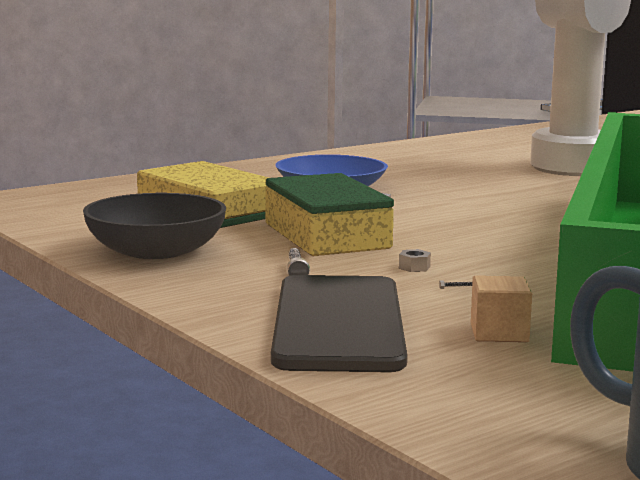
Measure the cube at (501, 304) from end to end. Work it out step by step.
Physical size ≈ 3.8 cm
Endpoints: (501, 276), (501, 341)
Size in pixels = 341 - 276 = 65 px
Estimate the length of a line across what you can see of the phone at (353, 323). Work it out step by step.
Physical size ≈ 7.0 cm
Endpoints: (275, 323), (401, 323)
Size in pixels = 401 - 275 = 126 px
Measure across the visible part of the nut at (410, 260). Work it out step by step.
Physical size ≈ 2.1 cm
Endpoints: (399, 260), (430, 260)
Size in pixels = 430 - 399 = 31 px
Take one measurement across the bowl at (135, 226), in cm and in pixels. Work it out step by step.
Physical size ≈ 8.8 cm
Endpoints: (88, 226), (220, 226)
Size in pixels = 220 - 88 = 132 px
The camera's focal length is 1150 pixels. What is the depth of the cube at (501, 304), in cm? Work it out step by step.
Depth = focal length × physical size / size in pixels = 1150 × 3.8 / 65 = 67.2 cm
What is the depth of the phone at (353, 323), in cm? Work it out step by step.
Depth = focal length × physical size / size in pixels = 1150 × 7.0 / 126 = 63.9 cm
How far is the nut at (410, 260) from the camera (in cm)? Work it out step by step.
Depth = focal length × physical size / size in pixels = 1150 × 2.1 / 31 = 77.9 cm
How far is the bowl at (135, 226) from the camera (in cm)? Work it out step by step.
Depth = focal length × physical size / size in pixels = 1150 × 8.8 / 132 = 76.7 cm
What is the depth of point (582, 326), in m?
0.516
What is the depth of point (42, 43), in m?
3.957
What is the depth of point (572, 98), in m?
1.068
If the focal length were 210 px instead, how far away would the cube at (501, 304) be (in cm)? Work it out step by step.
Depth = focal length × physical size / size in pixels = 210 × 3.8 / 65 = 12.3 cm
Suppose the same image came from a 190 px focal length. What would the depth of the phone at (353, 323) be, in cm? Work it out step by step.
Depth = focal length × physical size / size in pixels = 190 × 7.0 / 126 = 10.6 cm
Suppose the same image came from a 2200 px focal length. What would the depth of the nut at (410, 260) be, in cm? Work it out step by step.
Depth = focal length × physical size / size in pixels = 2200 × 2.1 / 31 = 149.0 cm
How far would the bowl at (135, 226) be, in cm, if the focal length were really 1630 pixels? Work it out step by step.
Depth = focal length × physical size / size in pixels = 1630 × 8.8 / 132 = 108.7 cm
